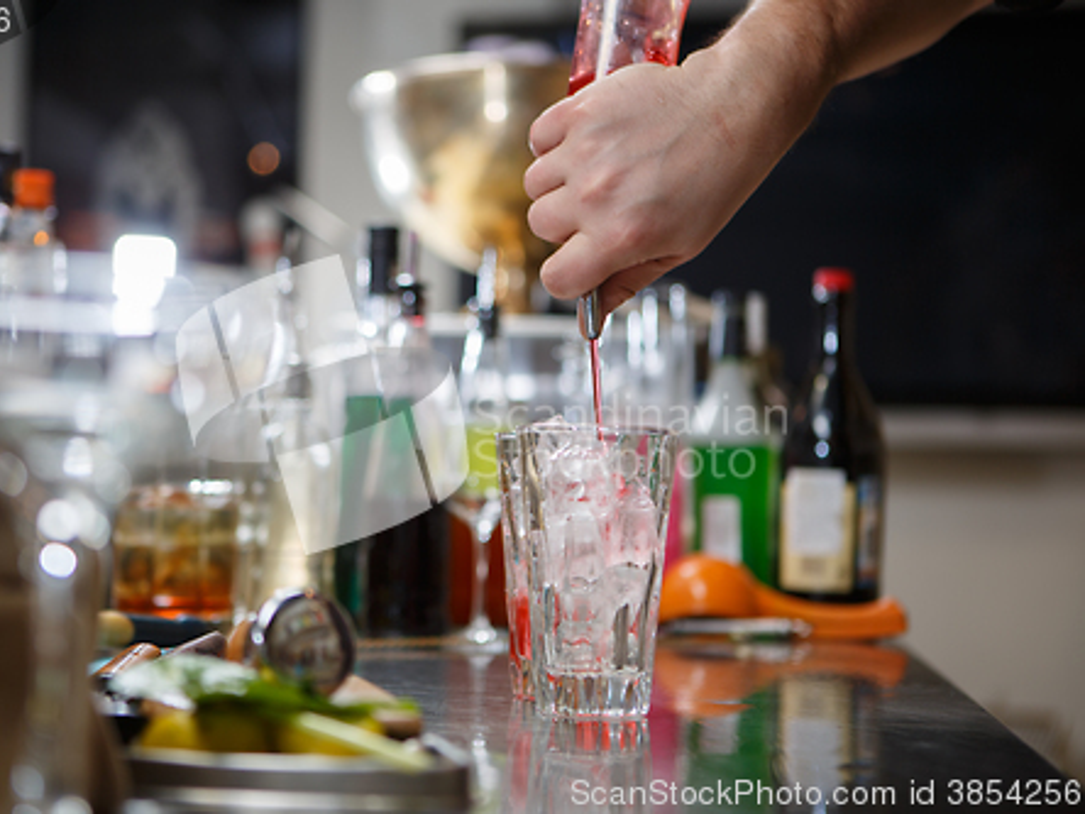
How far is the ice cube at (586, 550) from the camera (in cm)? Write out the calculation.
Edges: (583, 511), (582, 589)
Physical span ≈ 4.0 cm
Span in the image = √((583 − 582)² + (589 − 511)²) = 78 px
Focal length ≈ 1170 px
Distance = focal length × physical span / span in the image = 1170 × 4.0 / 78 = 60.0 cm
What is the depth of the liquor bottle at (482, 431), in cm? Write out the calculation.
Edges: (485, 248), (477, 644)
Physical span ≈ 34.2 cm
Span in the image = √((485 − 477)² + (644 − 248)²) = 396 px
Distance = focal length × physical span / span in the image = 1170 × 34.2 / 396 = 101.0 cm
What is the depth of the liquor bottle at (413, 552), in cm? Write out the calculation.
Edges: (393, 226), (390, 637)
Physical span ≈ 32.4 cm
Span in the image = √((393 − 390)² + (637 − 226)²) = 411 px
Distance = focal length × physical span / span in the image = 1170 × 32.4 / 411 = 92.2 cm
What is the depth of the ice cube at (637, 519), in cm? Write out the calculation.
Edges: (637, 484), (642, 565)
Physical span ≈ 4.2 cm
Span in the image = √((642 − 637)² + (565 − 484)²) = 81 px
Distance = focal length × physical span / span in the image = 1170 × 4.2 / 81 = 60.7 cm
